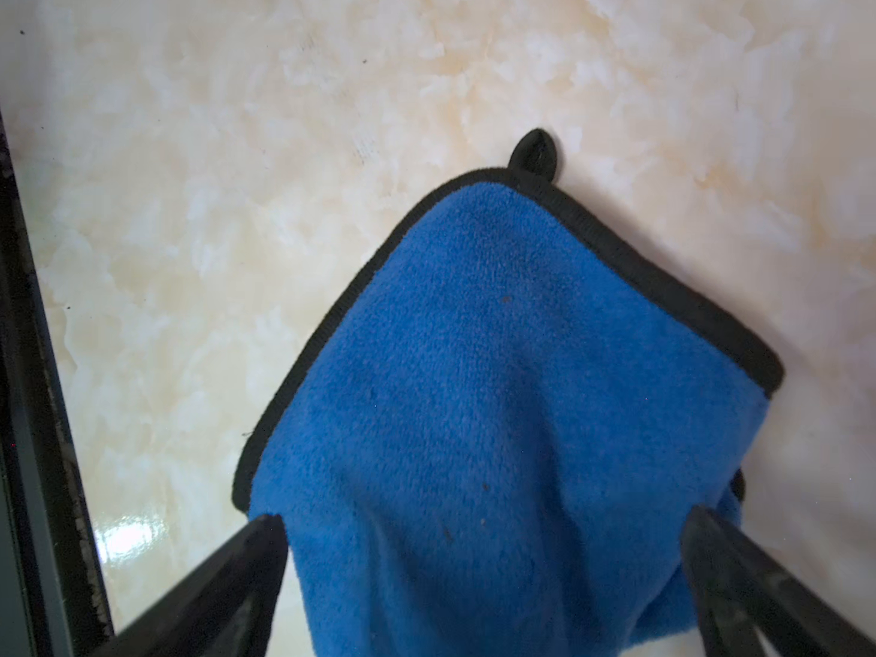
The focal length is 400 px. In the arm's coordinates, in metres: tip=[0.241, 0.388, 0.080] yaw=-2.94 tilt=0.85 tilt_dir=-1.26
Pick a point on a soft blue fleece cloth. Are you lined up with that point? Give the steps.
Soft blue fleece cloth: at (512, 425)
Going straight down, the gripper lands at: (488, 534)
Error right in the picture ~ 0.006 m
Error up in the picture ~ 0.026 m
Picture right, in the arm's axes = (cos(yaw), sin(yaw)) = (cos(-2.94), sin(-2.94)) = (-0.980, -0.200)
Picture up, in the arm's axes = (-sin(yaw), cos(yaw)) = (0.200, -0.980)
Move = error right * picture right + error up * picture up = 0.006 * (-0.980, -0.200) + 0.026 * (0.200, -0.980) = (-0.001, -0.027) m
Target = tip + move = (0.241, 0.388) + (-0.001, -0.027) = (0.240, 0.361) m
Distance to move = sqrt((-0.001)**2 + (-0.027)**2) = 0.027 m
Lined up (within 0.02 m)? 0.027 >= 0.02, so no
